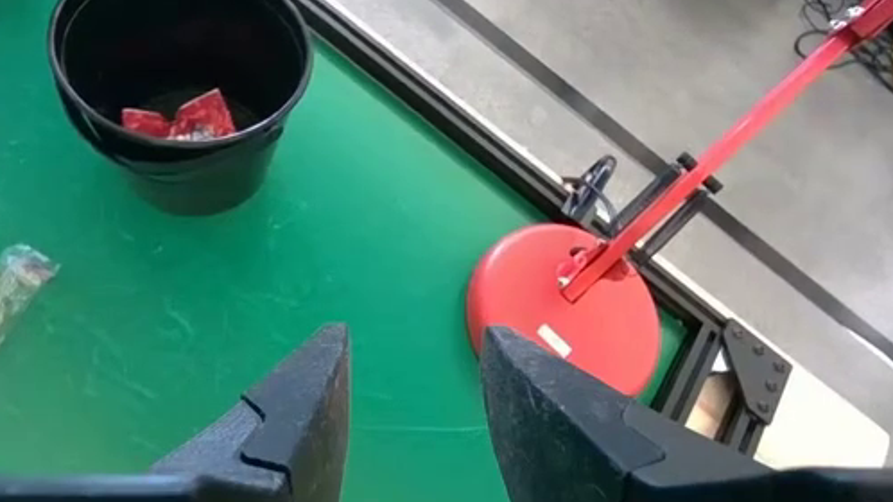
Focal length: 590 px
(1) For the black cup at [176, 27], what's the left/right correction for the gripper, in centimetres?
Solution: 14.9 centimetres left
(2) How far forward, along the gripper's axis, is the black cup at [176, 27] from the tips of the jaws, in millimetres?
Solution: 338 millimetres
